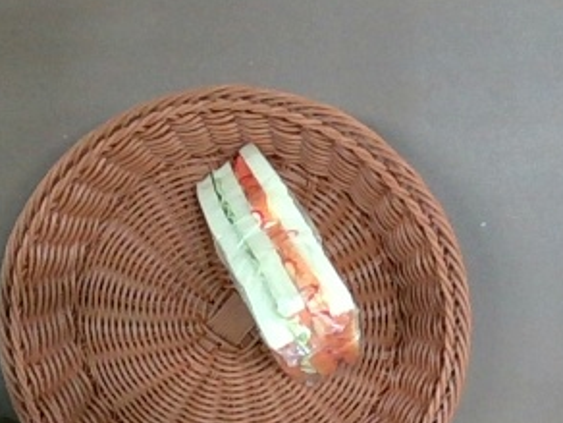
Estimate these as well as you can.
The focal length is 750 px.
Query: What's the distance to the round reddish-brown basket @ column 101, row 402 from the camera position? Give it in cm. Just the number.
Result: 51.5
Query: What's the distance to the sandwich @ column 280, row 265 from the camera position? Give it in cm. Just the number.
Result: 40.0
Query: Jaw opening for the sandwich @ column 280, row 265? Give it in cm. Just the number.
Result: 5.2
